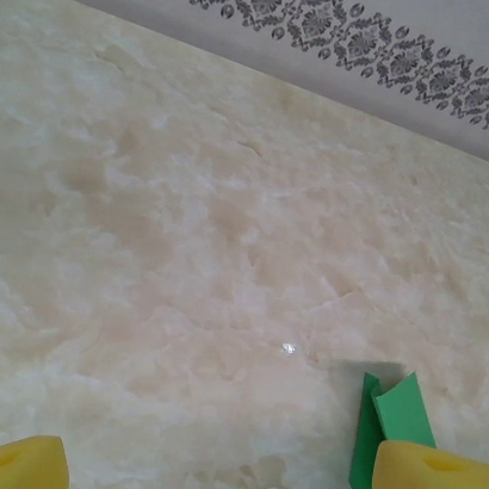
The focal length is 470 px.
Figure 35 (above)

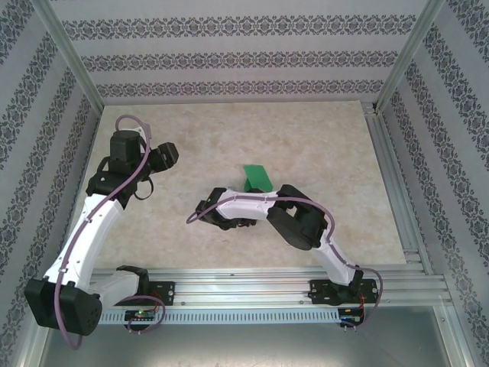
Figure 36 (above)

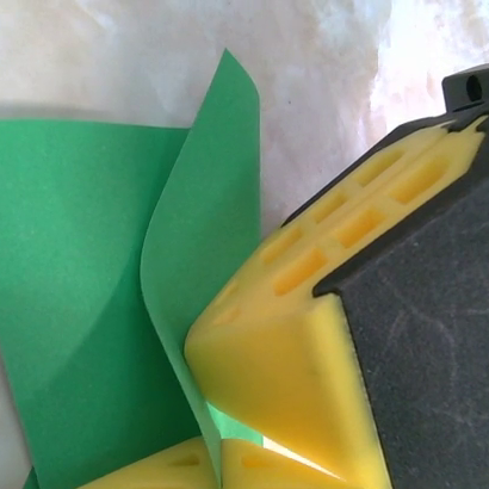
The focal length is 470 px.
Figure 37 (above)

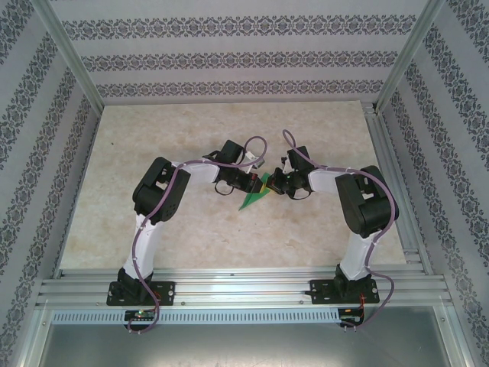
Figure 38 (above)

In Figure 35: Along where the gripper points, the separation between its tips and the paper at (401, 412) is 253 millimetres.
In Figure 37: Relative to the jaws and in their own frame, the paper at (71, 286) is 26 millimetres left, 37 millimetres up and 3 millimetres forward.
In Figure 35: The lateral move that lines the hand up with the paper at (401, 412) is 158 millimetres right.
